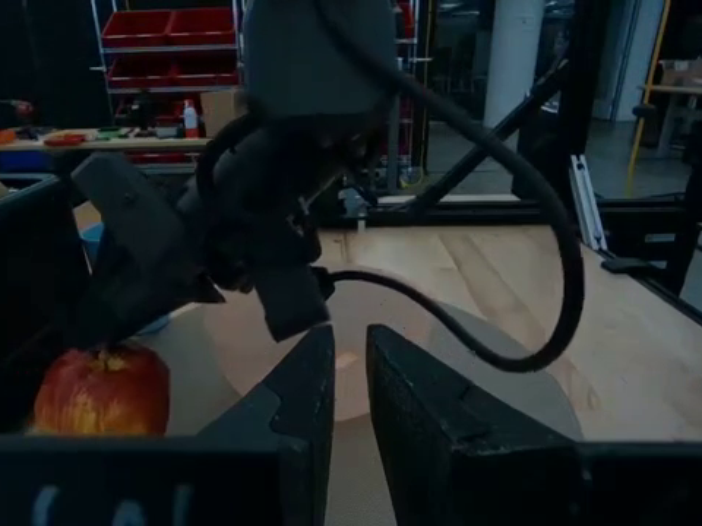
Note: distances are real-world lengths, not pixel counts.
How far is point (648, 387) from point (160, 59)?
388.2cm

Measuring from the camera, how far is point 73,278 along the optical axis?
15.67 inches

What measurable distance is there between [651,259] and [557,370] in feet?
1.725

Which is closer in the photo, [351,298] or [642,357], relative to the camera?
[642,357]

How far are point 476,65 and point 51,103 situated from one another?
376.4cm

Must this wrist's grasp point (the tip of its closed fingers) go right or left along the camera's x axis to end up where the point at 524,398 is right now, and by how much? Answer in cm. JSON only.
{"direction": "right", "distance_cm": 13.3}

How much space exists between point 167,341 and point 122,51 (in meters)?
3.669

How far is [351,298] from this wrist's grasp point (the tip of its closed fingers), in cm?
42.7

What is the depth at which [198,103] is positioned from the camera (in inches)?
133.00

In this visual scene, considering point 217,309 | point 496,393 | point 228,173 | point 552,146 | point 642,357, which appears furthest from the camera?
point 552,146

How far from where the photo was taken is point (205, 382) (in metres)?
0.389

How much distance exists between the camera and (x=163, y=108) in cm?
352.6

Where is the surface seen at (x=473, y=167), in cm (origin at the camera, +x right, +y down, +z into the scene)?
(20.5, -16.2, 82.0)

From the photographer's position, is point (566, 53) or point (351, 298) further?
point (566, 53)

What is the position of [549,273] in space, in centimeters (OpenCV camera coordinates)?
(24.9, 1.4, 61.9)

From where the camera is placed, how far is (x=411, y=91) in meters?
0.177

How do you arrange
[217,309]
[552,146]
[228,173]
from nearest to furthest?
[228,173], [217,309], [552,146]

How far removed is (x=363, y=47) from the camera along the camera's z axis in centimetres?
17.5

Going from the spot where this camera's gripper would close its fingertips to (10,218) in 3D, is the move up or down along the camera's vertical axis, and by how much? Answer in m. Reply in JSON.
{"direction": "up", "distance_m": 0.053}

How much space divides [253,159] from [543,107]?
2.290 ft

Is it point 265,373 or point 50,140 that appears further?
point 50,140

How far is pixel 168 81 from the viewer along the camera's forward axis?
136.57 inches

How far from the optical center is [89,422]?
8.66 inches

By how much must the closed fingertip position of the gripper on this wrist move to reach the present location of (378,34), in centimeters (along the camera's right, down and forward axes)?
(0.8, -10.5, 6.7)

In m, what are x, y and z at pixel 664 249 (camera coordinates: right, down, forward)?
(0.516, -0.023, 0.817)

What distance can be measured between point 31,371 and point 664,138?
15.892 feet

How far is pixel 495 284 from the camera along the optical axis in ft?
1.926
